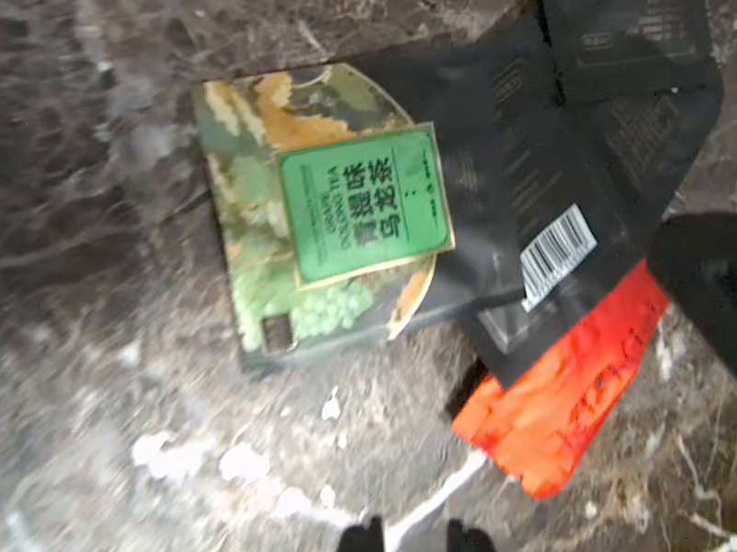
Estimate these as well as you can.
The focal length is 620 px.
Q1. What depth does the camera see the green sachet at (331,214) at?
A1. 18.1 cm

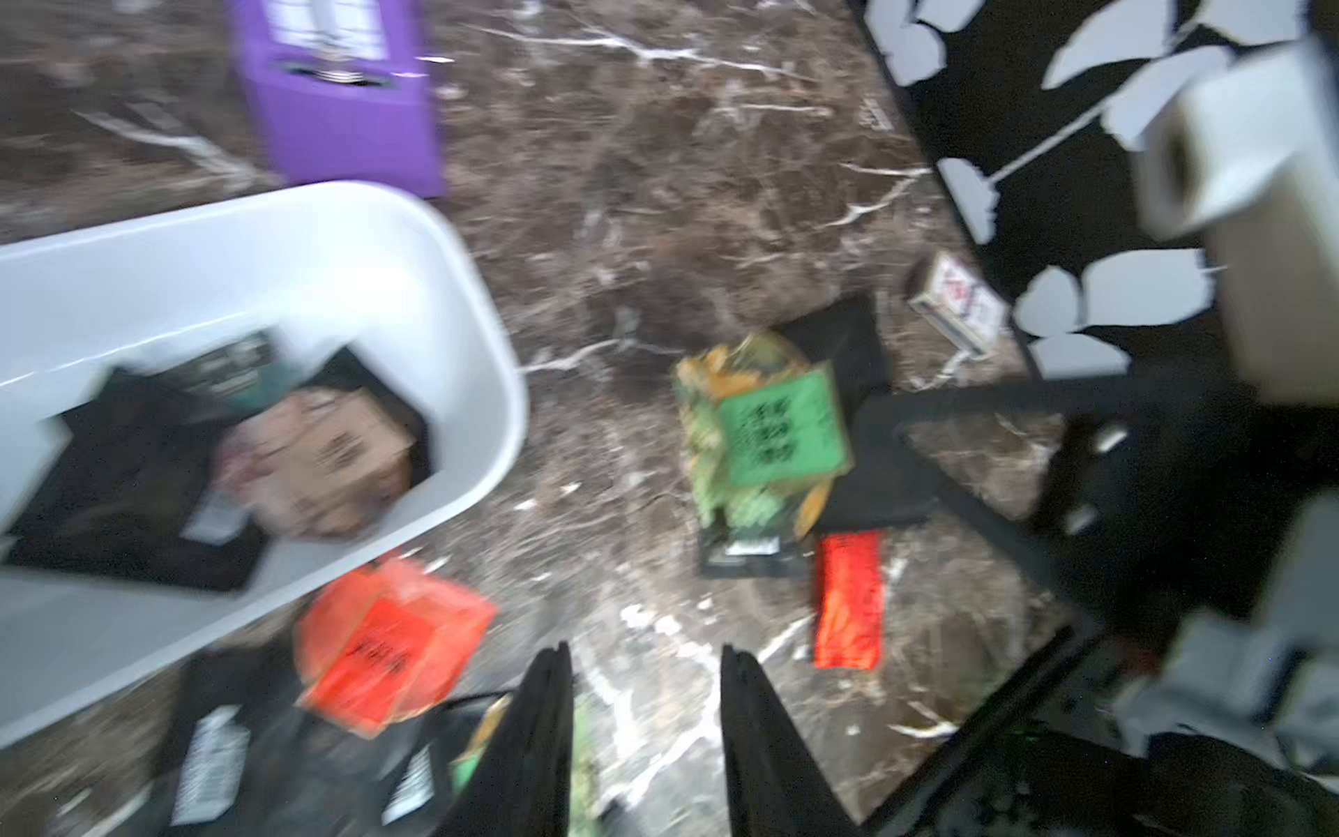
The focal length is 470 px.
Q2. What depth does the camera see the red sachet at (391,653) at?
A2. 23.7 cm

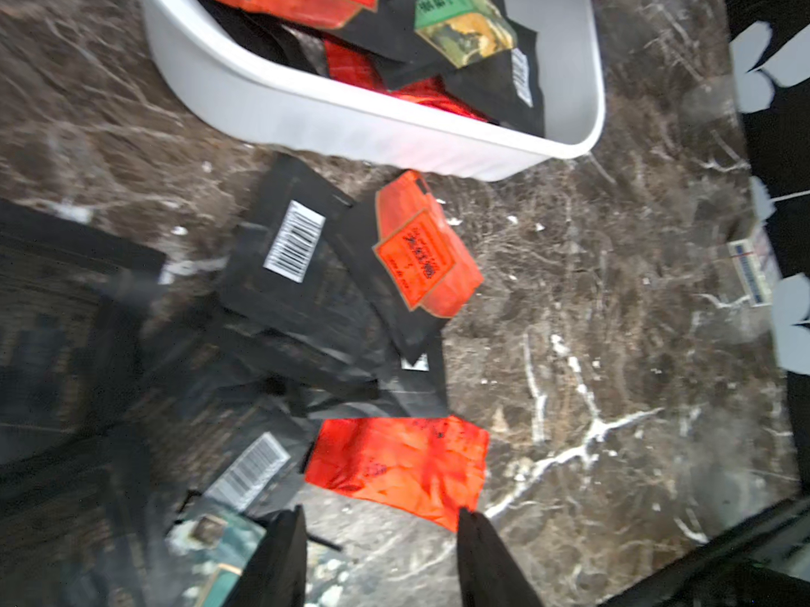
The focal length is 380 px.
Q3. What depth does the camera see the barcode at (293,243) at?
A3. 16.9 cm

